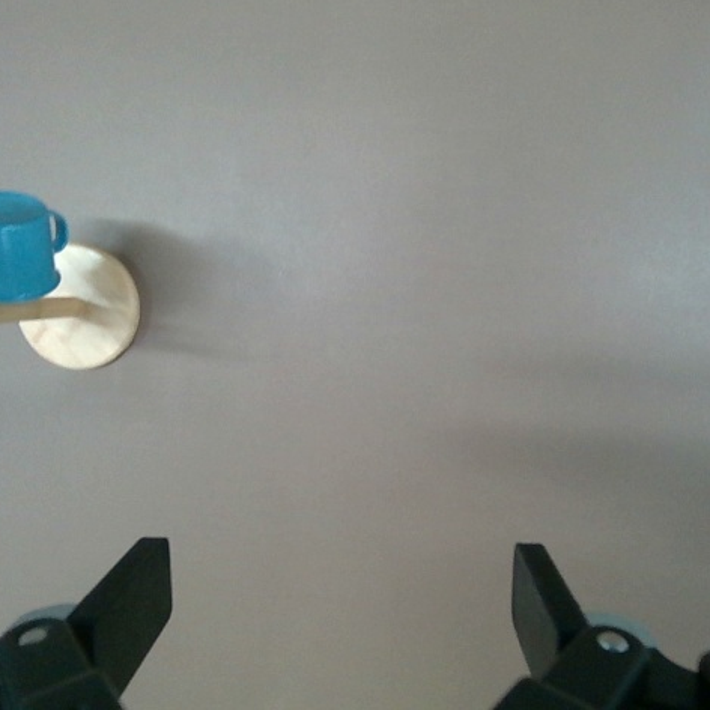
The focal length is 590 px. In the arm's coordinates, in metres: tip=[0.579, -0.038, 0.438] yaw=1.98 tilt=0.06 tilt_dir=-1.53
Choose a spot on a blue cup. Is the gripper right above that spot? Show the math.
Blue cup: pixel (11, 236)
Going straight down, the gripper lands at: (395, 387)
Offset right in the picture ≈ -0.289 m
Offset up in the picture ≈ 0.140 m
Picture right, in the arm's axes = (cos(yaw), sin(yaw)) = (cos(1.98), sin(1.98)) = (-0.398, 0.917)
Picture up, in the arm's axes = (-sin(yaw), cos(yaw)) = (-0.917, -0.398)
Move = offset right * picture right + offset up * picture up = -0.289 * (-0.398, 0.917) + 0.140 * (-0.917, -0.398) = (-0.013, -0.321) m
Target = tip + move = (0.579, -0.038) + (-0.013, -0.321) = (0.566, -0.359) m
Length of the move = sqrt((-0.013)^2 + (-0.321)^2) = 0.321 m
Lined up (within 0.02 m)? 0.321 >= 0.02, so no
